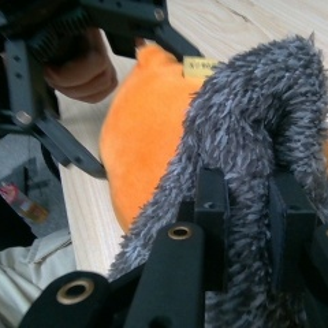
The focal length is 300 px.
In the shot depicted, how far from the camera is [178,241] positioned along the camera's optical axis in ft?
0.211

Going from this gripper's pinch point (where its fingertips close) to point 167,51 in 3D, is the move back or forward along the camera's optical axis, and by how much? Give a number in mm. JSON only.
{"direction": "forward", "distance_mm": 64}

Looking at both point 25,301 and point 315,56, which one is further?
point 25,301

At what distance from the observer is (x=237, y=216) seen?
0.080 meters

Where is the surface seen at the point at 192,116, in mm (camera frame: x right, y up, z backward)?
(9, 15, -97)

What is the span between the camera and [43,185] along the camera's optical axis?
140.8cm

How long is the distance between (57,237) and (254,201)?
37.3cm

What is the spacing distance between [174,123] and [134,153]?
2.8 centimetres

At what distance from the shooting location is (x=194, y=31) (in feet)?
1.232

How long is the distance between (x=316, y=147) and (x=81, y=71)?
176 millimetres

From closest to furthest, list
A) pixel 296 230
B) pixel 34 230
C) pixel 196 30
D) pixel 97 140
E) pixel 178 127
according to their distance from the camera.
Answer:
pixel 296 230, pixel 178 127, pixel 97 140, pixel 196 30, pixel 34 230

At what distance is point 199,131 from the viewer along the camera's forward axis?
9.3cm

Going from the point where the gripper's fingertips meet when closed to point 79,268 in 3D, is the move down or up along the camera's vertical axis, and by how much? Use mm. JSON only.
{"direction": "down", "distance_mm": 70}

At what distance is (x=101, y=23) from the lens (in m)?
0.185

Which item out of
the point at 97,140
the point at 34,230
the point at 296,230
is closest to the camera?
the point at 296,230

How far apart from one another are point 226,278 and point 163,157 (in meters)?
0.070

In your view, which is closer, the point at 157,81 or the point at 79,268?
the point at 157,81

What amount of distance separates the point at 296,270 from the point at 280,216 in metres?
0.014

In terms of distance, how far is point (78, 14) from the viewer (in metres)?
0.182

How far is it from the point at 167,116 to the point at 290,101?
2.66 inches

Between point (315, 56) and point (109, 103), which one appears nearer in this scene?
point (315, 56)

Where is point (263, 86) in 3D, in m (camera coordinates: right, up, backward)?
(0.030, 0.023, -0.086)

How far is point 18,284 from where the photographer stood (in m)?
0.352

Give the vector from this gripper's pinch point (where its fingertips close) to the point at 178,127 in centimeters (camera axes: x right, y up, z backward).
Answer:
(-2.0, 2.3, -2.5)

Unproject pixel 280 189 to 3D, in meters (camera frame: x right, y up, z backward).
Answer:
(0.031, -0.007, -0.075)

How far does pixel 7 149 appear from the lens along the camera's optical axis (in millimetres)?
1692

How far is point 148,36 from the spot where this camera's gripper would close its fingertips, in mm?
114
